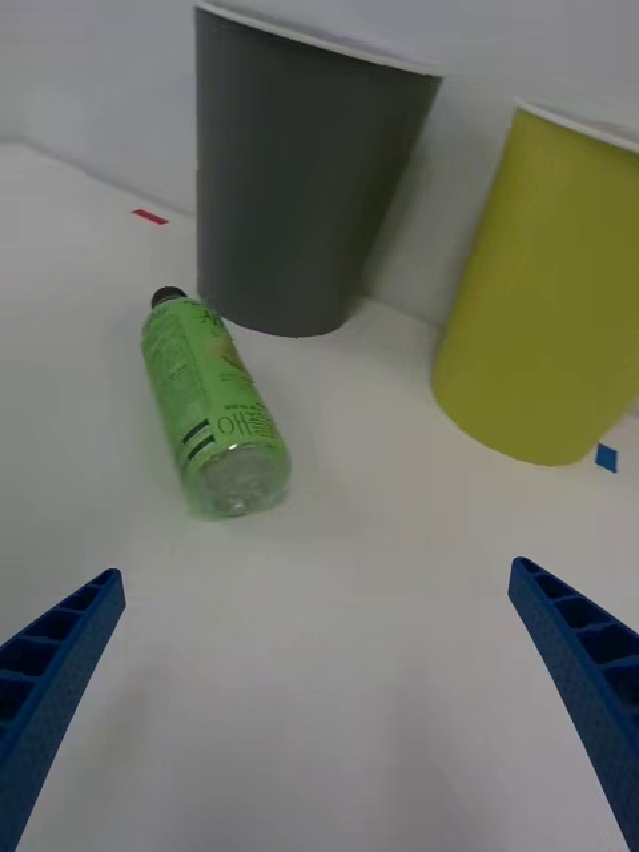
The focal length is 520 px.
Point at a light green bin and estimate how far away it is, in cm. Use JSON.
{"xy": [554, 289], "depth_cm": 34.0}
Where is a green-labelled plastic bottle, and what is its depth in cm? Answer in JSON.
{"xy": [214, 406], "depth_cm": 29.6}
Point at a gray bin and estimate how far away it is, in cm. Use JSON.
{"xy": [304, 184], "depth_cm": 39.4}
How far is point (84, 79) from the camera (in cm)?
62.7
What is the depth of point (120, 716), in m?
0.22
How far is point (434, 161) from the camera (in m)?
0.50
